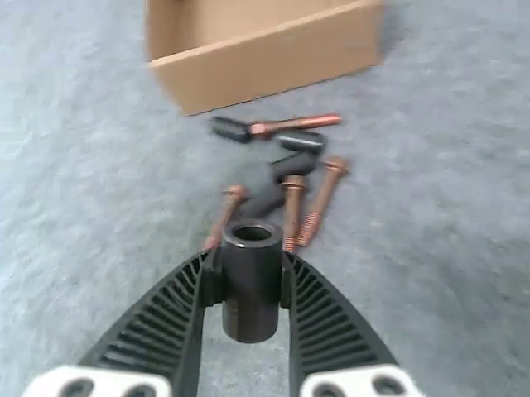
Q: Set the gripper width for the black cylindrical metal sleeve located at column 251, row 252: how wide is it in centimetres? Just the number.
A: 1.9
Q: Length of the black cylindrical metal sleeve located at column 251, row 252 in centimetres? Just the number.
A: 4.3
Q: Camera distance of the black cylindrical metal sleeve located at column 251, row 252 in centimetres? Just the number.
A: 11.7
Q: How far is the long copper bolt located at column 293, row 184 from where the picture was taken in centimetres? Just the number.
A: 28.5
